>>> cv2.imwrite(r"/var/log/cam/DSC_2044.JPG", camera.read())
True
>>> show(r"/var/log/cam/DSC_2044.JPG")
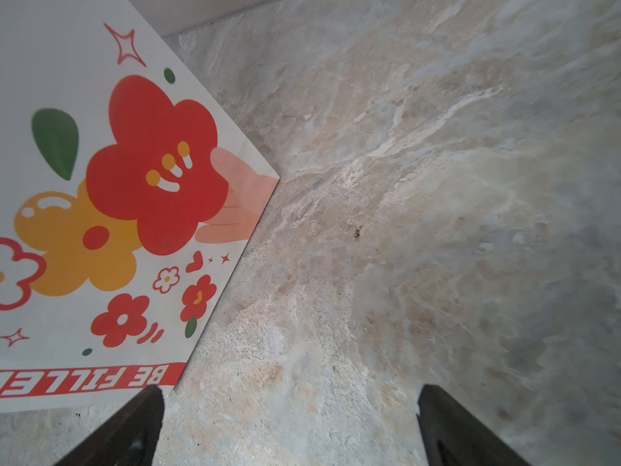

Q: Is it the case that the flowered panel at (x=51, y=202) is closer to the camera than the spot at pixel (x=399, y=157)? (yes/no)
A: yes
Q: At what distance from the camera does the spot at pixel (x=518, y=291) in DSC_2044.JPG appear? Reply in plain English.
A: Roughly 15.2 cm from the viewpoint.
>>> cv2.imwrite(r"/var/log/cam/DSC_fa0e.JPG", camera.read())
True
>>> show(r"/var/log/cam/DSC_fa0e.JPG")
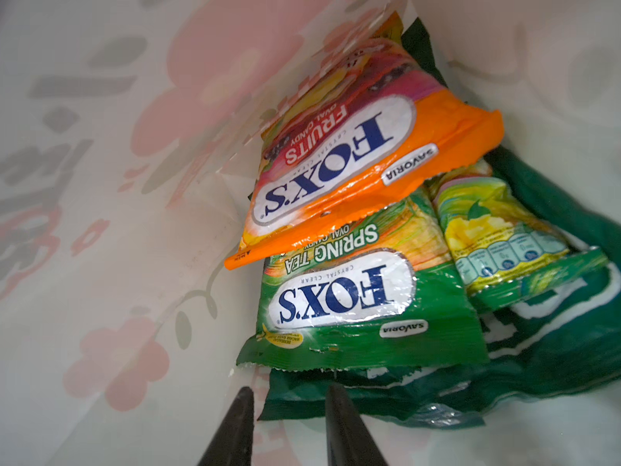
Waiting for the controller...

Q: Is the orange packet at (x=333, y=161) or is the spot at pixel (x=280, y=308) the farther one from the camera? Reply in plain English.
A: The spot at pixel (x=280, y=308) is further away.
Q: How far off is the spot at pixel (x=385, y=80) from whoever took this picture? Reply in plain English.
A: Somewhere near 15.4 cm.
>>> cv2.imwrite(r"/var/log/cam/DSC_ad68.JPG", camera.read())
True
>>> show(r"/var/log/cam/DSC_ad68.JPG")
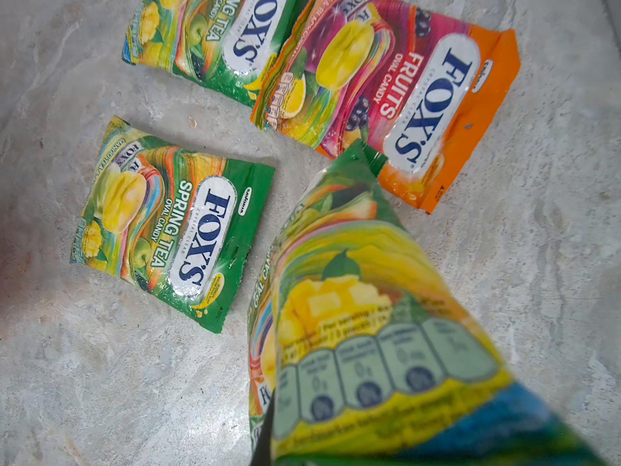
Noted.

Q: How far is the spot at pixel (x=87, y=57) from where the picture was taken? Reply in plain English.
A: Somewhere near 27.2 cm.
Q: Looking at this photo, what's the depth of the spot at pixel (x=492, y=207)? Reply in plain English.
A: Approximately 21.6 cm.
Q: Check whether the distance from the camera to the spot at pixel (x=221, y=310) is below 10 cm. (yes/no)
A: no
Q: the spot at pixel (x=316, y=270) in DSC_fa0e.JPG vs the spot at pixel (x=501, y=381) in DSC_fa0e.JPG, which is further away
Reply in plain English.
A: The spot at pixel (x=316, y=270) in DSC_fa0e.JPG, by depth.
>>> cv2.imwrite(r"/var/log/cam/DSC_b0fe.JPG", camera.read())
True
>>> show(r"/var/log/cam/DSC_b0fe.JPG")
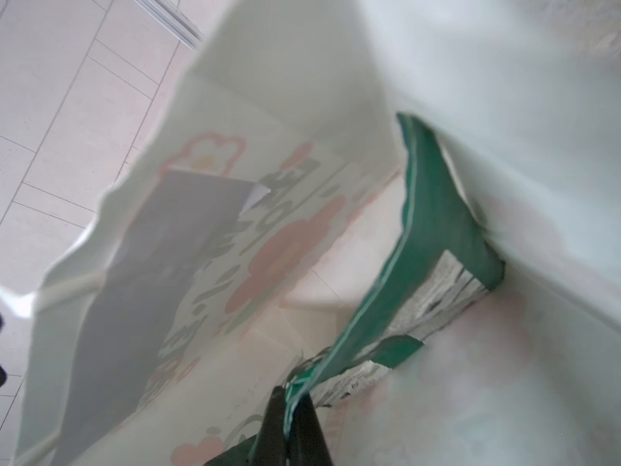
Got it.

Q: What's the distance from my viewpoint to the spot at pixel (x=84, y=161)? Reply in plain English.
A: About 53.2 cm from the camera.
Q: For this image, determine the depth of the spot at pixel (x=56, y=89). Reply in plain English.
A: Approximately 50.1 cm.
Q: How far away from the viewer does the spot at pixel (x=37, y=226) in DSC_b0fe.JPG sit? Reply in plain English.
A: Roughly 48.6 cm.
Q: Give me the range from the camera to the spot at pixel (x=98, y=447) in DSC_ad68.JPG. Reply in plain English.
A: Somewhere near 22.1 cm.
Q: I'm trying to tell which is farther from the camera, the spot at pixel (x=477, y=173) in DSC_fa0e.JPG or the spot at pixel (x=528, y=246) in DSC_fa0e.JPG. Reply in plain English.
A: That's the spot at pixel (x=477, y=173) in DSC_fa0e.JPG.
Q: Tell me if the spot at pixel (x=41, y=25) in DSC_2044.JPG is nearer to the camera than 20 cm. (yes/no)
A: yes
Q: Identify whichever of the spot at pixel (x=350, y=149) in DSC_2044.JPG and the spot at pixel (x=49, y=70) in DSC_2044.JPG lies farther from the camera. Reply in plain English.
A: My answer is the spot at pixel (x=350, y=149) in DSC_2044.JPG.
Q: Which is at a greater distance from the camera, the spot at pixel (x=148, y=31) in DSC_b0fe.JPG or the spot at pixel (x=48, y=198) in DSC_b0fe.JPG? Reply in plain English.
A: Farther: the spot at pixel (x=148, y=31) in DSC_b0fe.JPG
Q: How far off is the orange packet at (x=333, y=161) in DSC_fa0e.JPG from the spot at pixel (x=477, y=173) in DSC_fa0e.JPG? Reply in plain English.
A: approx 7.9 cm
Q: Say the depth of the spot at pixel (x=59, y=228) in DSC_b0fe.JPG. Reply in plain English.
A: Somewhere near 50.9 cm.
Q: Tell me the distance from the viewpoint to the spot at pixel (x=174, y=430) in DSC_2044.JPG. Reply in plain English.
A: Close to 20.4 cm.
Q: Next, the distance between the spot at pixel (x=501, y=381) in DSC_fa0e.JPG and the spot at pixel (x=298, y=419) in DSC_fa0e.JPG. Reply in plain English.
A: Somewhere around 9.7 cm.
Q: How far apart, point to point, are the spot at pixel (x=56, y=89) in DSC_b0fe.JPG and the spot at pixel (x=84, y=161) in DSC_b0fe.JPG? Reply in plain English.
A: It comes to 13.2 cm.
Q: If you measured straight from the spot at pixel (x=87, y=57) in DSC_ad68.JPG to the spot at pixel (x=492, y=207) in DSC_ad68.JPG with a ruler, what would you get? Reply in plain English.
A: Estimated: 41.3 cm.
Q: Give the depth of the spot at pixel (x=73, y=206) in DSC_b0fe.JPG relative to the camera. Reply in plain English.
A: Roughly 52.1 cm from the viewpoint.
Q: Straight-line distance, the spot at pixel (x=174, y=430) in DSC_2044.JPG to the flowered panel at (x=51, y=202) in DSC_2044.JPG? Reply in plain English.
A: Looks like 19.4 cm.
